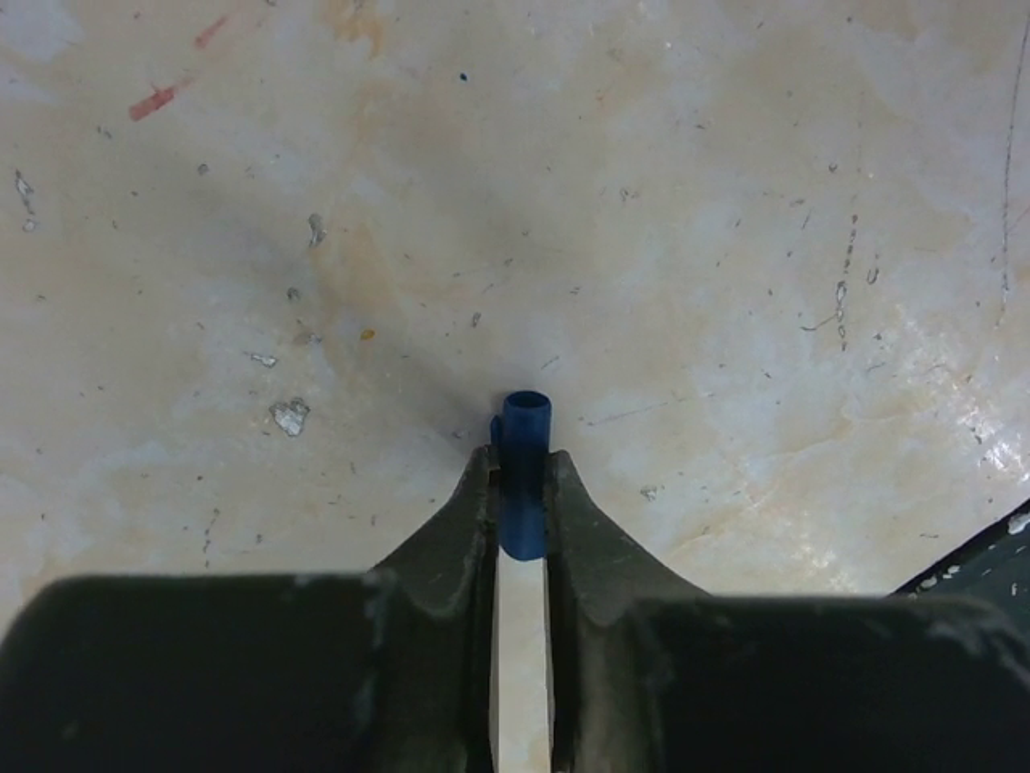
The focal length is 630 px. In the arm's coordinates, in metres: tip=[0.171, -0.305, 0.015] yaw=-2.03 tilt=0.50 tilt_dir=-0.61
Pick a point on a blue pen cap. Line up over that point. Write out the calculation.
Blue pen cap: pixel (527, 422)
Where the gripper would land: (527, 468)
Offset right in the image ≈ 0.000 m
Offset up in the image ≈ 0.014 m
Image right, in the arm's axes = (cos(yaw), sin(yaw)) = (cos(-2.03), sin(-2.03)) = (-0.443, -0.896)
Image up, in the arm's axes = (-sin(yaw), cos(yaw)) = (0.896, -0.443)
Move = offset right × image right + offset up × image up = 0.000 × (-0.443, -0.896) + 0.014 × (0.896, -0.443) = (0.013, -0.006) m
Goal = tip + move = (0.171, -0.305) + (0.013, -0.006) = (0.184, -0.311) m
Length of the move = √(0.013² + (-0.006)²) = 0.014 m
Lined up before the move (within 0.02 m)? 0.014 < 0.02, so yes
